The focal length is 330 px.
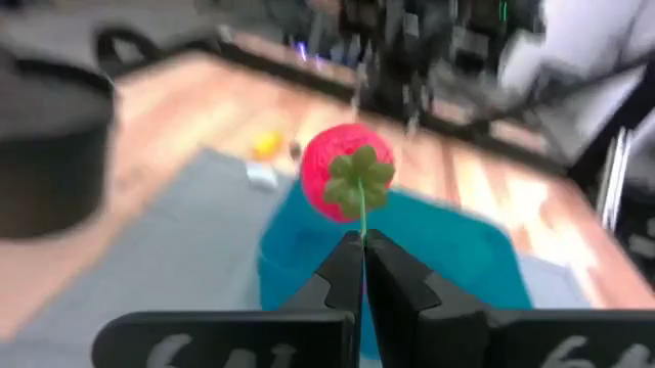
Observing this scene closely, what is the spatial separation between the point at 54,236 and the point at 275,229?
16.9cm

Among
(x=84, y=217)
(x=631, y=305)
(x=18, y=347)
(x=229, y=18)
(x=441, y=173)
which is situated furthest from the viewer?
(x=229, y=18)

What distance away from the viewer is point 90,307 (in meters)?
0.21

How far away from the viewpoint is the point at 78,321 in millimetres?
203

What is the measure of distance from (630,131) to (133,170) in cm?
70.9

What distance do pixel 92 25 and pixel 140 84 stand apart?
3.04 meters

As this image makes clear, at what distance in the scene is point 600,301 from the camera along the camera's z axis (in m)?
0.35

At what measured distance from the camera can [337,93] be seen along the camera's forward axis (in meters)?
0.61

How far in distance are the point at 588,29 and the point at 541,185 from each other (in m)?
3.49

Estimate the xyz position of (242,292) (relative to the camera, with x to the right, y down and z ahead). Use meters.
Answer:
(-0.067, 0.079, 0.248)

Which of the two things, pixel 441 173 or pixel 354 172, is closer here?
pixel 354 172

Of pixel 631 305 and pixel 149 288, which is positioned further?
pixel 631 305

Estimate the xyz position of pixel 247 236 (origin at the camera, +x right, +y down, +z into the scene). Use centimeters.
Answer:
(-7.4, 4.4, 29.3)

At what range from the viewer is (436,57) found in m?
0.38

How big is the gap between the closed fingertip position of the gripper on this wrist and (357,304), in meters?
0.05

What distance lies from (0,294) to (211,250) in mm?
127

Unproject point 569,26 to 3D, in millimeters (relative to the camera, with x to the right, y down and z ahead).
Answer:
(2212, -1495, 3038)

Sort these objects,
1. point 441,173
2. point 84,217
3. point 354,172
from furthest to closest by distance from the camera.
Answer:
point 441,173 → point 84,217 → point 354,172

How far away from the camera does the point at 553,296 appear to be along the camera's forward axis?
1.103ft

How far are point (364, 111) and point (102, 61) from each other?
0.41 m

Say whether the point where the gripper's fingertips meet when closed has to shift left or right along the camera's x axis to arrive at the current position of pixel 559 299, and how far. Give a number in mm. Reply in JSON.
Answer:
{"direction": "right", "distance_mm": 224}

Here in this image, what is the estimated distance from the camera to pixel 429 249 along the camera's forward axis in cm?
30.6

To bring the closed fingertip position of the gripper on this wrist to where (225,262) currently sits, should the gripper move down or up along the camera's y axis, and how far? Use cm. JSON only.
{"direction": "down", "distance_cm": 4.1}

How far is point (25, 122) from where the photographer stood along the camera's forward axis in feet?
0.69

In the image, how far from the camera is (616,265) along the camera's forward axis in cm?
41.7

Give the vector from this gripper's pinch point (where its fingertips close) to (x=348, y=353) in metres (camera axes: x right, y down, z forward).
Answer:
(-0.008, 0.000, -0.072)

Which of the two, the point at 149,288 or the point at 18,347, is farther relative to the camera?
the point at 149,288
